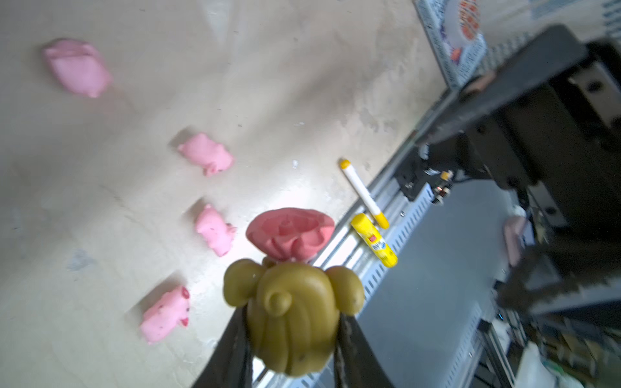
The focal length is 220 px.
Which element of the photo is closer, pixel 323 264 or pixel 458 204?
pixel 323 264

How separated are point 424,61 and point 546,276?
1.380ft

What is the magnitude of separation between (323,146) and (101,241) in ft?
0.847

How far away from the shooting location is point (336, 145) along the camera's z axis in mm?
321

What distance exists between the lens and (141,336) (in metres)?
0.208

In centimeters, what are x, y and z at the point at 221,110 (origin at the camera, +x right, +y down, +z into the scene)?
(-8.4, -7.9, 23.9)

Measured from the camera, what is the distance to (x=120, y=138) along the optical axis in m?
0.196

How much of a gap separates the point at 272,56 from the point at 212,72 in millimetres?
78

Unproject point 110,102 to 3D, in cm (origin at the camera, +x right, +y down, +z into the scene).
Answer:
(-16.5, -7.0, 19.2)

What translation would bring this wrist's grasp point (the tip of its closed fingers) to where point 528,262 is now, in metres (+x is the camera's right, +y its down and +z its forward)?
(0.134, -0.010, 0.032)

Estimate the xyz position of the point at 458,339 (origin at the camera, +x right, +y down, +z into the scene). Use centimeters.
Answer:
(38.1, 33.8, 51.6)

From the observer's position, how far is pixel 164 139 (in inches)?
8.40

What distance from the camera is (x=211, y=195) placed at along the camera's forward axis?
0.236m

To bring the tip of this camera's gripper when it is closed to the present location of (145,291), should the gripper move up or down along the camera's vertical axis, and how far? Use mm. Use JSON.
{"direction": "down", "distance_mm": 42}

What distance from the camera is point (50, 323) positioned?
6.99 inches

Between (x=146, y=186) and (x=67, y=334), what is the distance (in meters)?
0.130

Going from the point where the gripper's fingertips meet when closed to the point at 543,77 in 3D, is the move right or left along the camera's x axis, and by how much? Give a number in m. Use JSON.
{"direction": "right", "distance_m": 0.116}

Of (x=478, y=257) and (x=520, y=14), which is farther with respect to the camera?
(x=478, y=257)

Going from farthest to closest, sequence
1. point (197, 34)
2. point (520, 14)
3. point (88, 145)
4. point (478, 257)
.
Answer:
point (478, 257) > point (520, 14) > point (197, 34) > point (88, 145)

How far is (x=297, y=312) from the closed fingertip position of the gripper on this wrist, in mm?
33

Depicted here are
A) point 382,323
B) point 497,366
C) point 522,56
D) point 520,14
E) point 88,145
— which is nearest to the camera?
point 522,56

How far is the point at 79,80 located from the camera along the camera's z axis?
0.515ft

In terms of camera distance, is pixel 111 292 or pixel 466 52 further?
pixel 466 52

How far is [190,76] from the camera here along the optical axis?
0.223 m

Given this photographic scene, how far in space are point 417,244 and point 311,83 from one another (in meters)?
0.345

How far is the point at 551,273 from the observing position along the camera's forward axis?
0.127 meters
